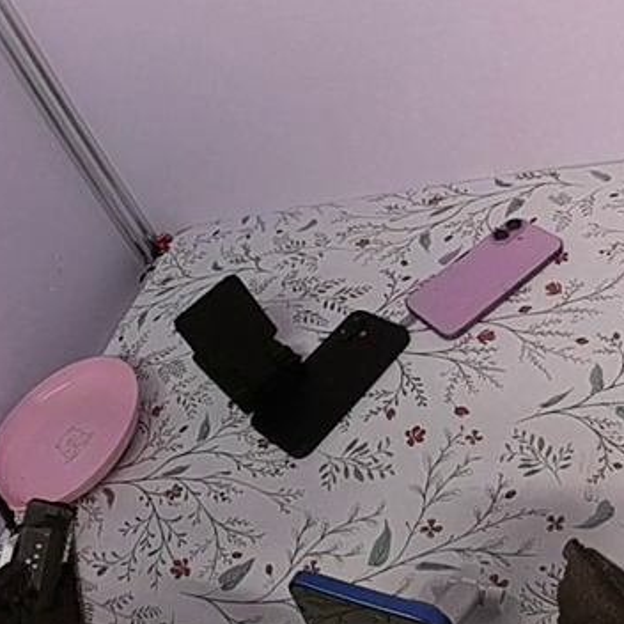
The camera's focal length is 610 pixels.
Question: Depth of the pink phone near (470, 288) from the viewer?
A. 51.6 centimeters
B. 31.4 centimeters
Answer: A. 51.6 centimeters

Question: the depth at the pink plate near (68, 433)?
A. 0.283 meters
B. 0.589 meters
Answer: B. 0.589 meters

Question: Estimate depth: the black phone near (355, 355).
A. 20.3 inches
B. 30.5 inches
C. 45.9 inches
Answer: A. 20.3 inches

